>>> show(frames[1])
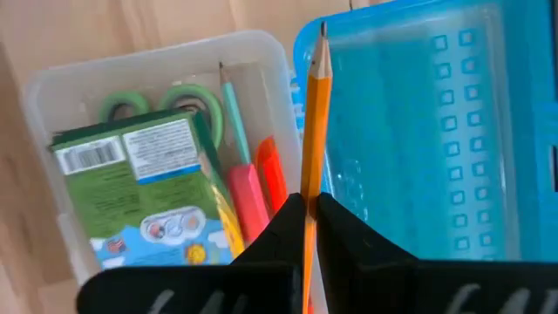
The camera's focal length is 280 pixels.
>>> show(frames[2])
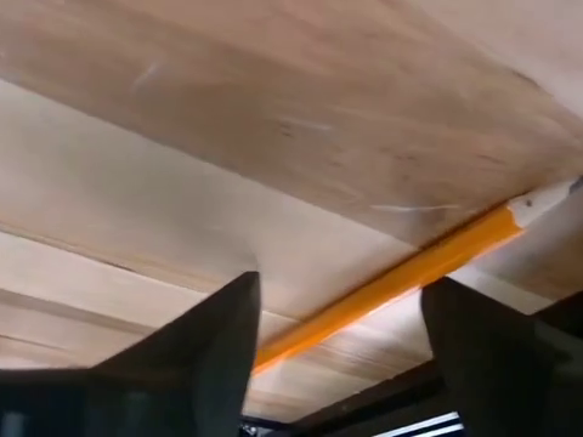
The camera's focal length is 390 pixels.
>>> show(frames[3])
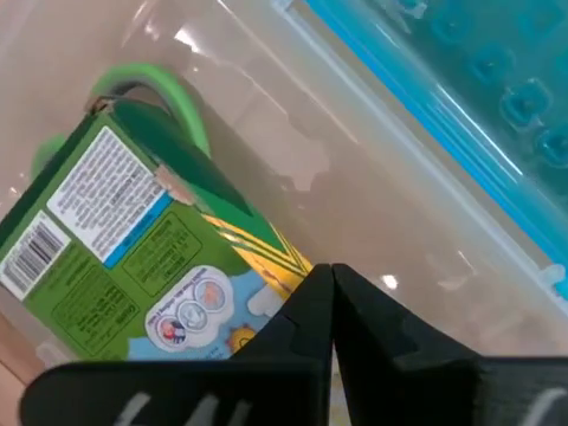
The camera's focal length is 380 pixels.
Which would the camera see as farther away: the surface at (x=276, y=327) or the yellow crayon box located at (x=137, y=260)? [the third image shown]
yellow crayon box located at (x=137, y=260)
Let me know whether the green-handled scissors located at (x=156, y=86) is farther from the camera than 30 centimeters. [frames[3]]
No
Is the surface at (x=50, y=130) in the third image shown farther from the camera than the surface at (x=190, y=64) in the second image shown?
Yes
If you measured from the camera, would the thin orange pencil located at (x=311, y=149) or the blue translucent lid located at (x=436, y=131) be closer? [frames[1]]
thin orange pencil
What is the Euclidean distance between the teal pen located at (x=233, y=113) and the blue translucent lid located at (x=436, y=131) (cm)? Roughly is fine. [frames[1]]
13
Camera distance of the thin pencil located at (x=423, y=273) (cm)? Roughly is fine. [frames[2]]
10
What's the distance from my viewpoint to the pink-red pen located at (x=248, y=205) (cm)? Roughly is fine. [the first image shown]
17
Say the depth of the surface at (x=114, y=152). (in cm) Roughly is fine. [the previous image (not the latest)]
8
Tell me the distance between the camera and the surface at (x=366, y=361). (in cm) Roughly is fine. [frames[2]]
16
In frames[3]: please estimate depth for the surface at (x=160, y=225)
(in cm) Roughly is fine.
11
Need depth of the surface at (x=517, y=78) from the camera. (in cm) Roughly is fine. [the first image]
18
